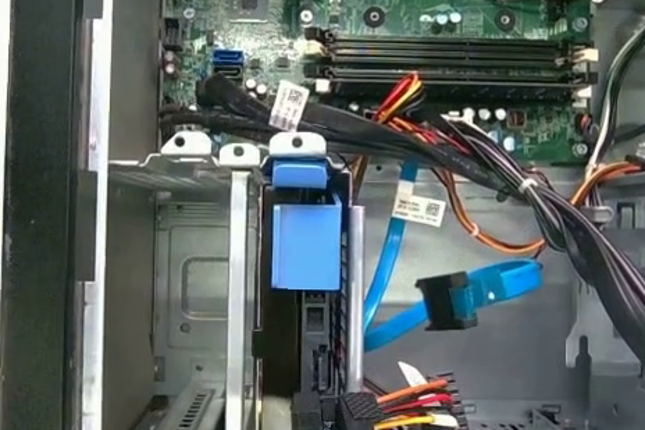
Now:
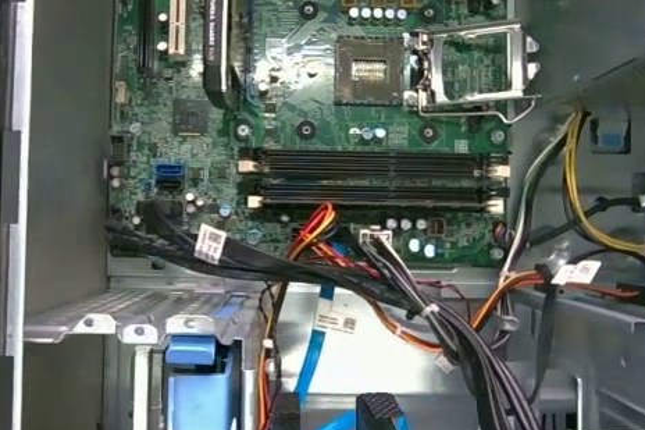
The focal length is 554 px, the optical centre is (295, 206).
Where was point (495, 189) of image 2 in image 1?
[581, 77]
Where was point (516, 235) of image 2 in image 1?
[601, 129]
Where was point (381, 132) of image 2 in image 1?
[456, 18]
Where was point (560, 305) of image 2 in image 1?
out of view
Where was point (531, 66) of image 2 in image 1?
out of view
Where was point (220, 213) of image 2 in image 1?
hidden
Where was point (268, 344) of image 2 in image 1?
hidden
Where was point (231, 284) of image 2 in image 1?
hidden
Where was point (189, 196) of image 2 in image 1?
[250, 83]
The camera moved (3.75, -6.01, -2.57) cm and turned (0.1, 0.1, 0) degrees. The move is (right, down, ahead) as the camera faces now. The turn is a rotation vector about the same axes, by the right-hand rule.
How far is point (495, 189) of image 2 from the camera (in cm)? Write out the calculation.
Same point in image 1: (581, 77)
Lens distortion: small
Corrected for the turn = (581, 77) rotated by (-0.1, -0.1, 0) degrees = (580, 78)
Parallax in y = 78 - 189 = -111 px
Pixels from centre = 78 - 206 = -128 px
Depth = (focal length * move down - pixels from centre * move ahead) / parallax = (554 * (-6.01) - (-128) * (-2.57)) / (-111) = (-3329.54 - 328.96) / (-111) = -3658.5 / (-111) = 33.0 cm
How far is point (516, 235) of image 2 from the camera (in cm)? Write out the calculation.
Same point in image 1: (601, 129)
Lens distortion: small
Corrected for the turn = (601, 129) rotated by (-0.1, -0.1, 0) degrees = (600, 130)
Parallax in y = 130 - 235 = -105 px
Pixels from centre = 130 - 206 = -76 px
Depth = (focal length * move down - pixels from centre * move ahead) / parallax = (554 * (-6.01) - (-76) * (-2.57)) / (-105) = (-3329.54 - 195.32) / (-105) = -3524.86 / (-105) = 33.6 cm
